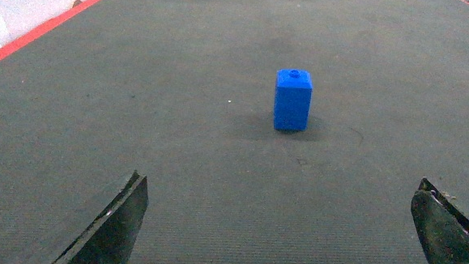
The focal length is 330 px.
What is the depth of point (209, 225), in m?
0.320
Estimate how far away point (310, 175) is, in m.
0.380
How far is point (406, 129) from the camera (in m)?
0.466
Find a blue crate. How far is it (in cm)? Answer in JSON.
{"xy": [294, 87], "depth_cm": 41.7}
